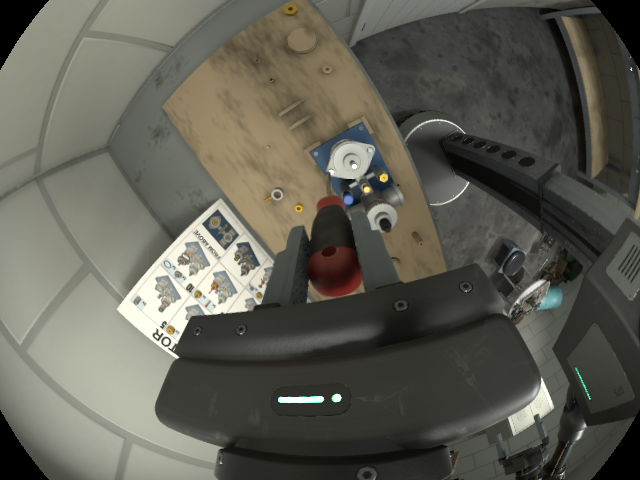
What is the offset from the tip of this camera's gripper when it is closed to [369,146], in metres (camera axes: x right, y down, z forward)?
(0.064, -0.128, 0.135)

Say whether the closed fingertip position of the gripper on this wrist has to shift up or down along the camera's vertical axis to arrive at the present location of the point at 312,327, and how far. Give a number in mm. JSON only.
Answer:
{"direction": "down", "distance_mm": 31}

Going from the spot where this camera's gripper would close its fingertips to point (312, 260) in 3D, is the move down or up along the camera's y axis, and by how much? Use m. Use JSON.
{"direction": "down", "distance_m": 0.018}

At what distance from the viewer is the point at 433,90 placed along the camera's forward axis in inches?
37.92

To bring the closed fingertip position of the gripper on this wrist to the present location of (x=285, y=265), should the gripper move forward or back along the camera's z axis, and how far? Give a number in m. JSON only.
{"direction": "back", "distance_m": 0.040}

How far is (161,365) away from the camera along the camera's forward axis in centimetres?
29.6

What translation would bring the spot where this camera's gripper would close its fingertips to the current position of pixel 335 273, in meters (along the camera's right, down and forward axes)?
(0.001, 0.024, -0.037)

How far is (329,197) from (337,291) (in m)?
0.096

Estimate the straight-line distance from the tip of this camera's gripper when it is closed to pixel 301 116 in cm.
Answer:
27.1

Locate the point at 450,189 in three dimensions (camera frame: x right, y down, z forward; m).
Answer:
(0.723, -0.280, 1.039)

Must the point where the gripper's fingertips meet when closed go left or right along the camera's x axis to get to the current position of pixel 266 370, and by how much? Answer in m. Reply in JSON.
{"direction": "left", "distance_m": 0.021}

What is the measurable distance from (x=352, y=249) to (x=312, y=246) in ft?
0.085

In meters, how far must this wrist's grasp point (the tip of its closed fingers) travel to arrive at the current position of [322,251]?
0.030

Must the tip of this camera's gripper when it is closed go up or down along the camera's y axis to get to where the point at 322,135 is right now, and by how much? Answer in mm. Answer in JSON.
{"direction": "up", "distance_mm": 173}

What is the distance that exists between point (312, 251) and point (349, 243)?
0.023 metres

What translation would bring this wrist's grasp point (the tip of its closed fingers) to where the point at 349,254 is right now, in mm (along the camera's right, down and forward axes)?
(9, 14, -33)

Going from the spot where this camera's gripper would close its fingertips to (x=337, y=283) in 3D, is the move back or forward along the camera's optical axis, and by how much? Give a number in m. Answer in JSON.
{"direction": "back", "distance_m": 0.033}

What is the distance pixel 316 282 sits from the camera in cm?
12.2

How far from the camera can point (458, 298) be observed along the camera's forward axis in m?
0.051

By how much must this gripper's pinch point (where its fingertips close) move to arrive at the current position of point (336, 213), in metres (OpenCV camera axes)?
(0.005, -0.013, 0.007)
